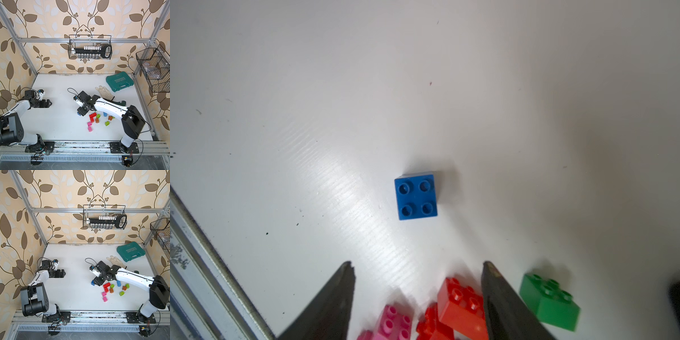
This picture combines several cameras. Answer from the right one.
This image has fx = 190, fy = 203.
I need to move sideways to line up with the blue brick seen at column 416, row 196, and the move is 0.3 centimetres to the left.
The separation between the fingertips and the green brick seen at column 549, row 300 measures 13.3 centimetres.
The left-right offset of the pink brick seen at column 392, row 324 with respect to the end effector is 2.5 centimetres to the left.
From the lens, the blue brick seen at column 416, row 196 is about 15.2 centimetres away.
In the gripper's forward direction, the gap from the tips to the red brick seen at column 461, row 306 measures 3.4 centimetres.
Along the tool axis, the pink brick seen at column 392, row 324 sits beyond the tool tip by 3.2 centimetres.
Lining the jaws up with the red brick seen at column 461, row 306 requires a translation of 3.6 centimetres to the right and 8.5 centimetres down.
